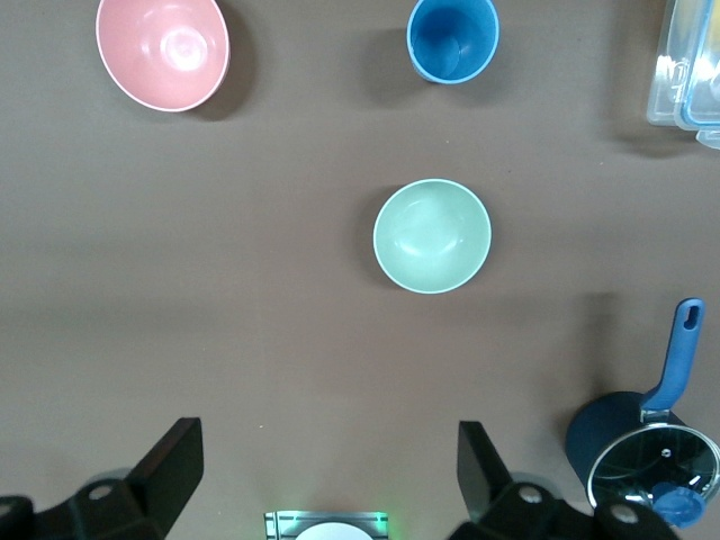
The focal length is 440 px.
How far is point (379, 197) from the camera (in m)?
0.541
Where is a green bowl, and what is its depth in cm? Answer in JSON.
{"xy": [431, 235], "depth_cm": 54.9}
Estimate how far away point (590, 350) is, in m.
0.598
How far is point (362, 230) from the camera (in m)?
0.553
